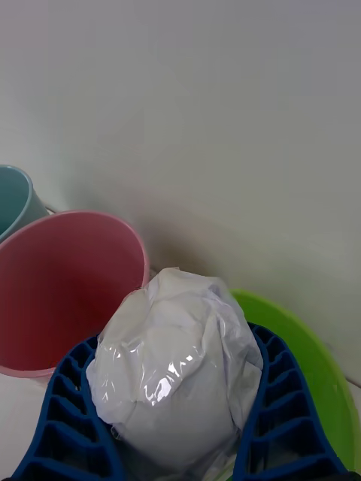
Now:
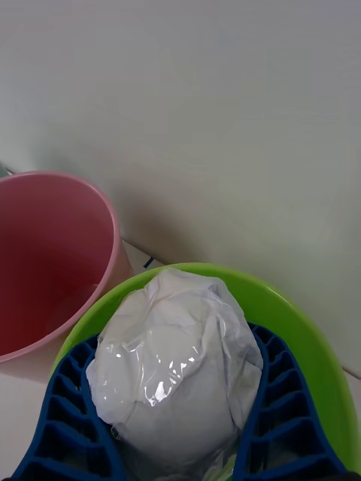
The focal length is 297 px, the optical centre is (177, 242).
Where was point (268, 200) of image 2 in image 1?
[276, 230]
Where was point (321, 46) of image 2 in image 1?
[309, 110]
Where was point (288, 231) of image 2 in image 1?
[296, 256]
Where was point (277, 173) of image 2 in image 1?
[282, 207]
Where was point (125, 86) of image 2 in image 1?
[150, 137]
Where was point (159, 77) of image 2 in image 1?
[178, 131]
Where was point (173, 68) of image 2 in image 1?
[190, 124]
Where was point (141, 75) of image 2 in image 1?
[162, 129]
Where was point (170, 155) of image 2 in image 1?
[188, 193]
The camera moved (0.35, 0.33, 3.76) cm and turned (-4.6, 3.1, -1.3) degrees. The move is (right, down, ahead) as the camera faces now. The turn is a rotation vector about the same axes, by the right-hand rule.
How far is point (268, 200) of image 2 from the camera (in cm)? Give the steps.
Same point in image 1: (276, 230)
Lens distortion: small
Corrected for the turn = (276, 230) rotated by (4.6, -3.1, 1.3) degrees = (259, 208)
Disparity in x = 259 - 268 = -9 px, too small to triangulate
Depth by eye ≈ 25.5 cm
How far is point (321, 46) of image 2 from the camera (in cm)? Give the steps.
Same point in image 1: (309, 110)
Lens distortion: too large to triangulate
Depth by eye ≈ 15.8 cm
